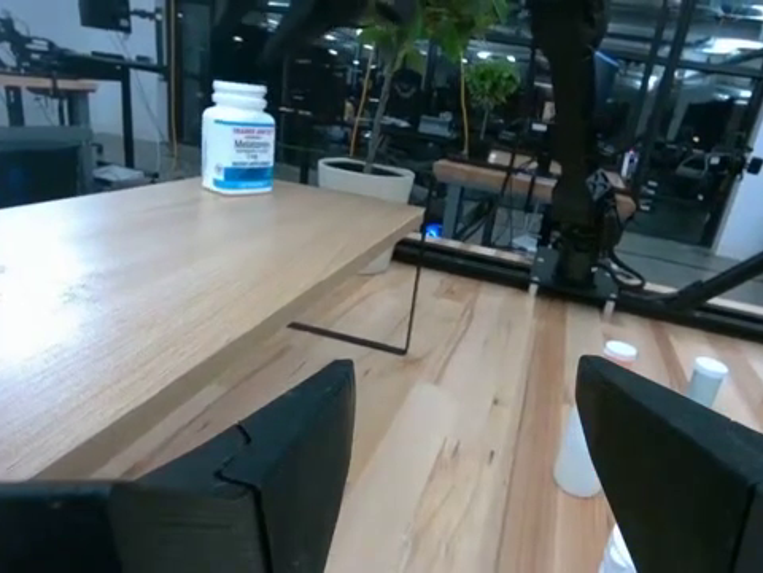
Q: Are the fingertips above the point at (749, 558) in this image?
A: yes
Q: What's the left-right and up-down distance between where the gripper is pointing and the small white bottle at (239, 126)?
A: 5.8 inches left / 1.6 inches up
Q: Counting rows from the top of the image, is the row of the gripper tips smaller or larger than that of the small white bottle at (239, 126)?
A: larger
